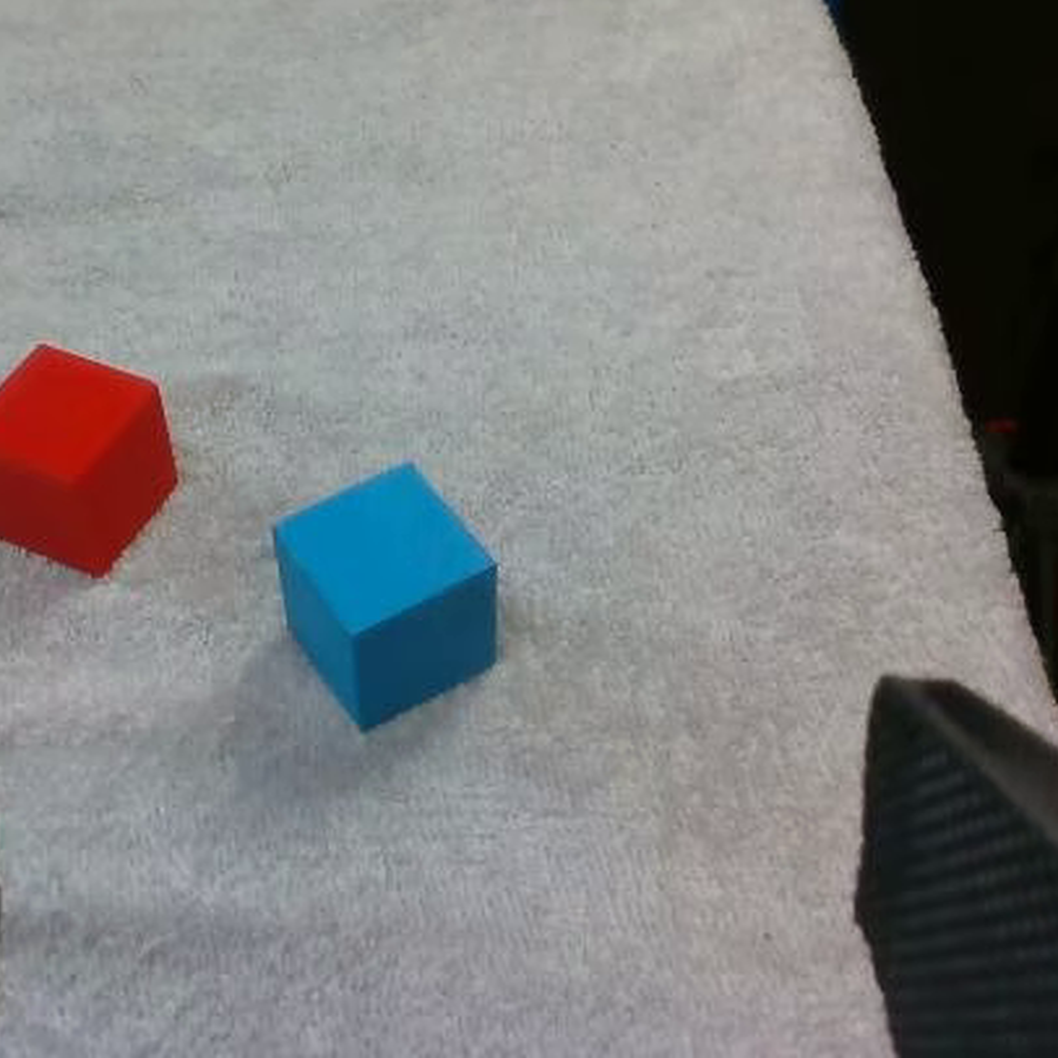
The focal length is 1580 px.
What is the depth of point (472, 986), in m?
0.33
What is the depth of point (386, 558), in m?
0.36
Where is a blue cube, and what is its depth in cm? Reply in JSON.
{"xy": [389, 587], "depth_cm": 35.1}
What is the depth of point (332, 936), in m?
0.34
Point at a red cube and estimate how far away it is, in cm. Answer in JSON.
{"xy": [66, 452], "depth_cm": 39.4}
